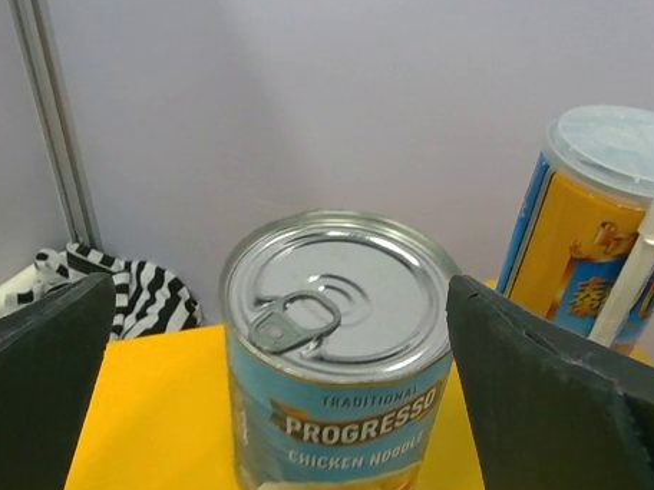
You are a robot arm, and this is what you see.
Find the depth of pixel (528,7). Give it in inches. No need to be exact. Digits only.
15

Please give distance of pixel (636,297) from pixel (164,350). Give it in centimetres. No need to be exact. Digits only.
23

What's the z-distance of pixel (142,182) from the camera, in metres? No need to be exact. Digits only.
0.72

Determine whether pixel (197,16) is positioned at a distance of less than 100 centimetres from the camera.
yes

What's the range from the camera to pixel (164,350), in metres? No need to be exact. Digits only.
0.31

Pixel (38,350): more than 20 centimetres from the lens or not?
no

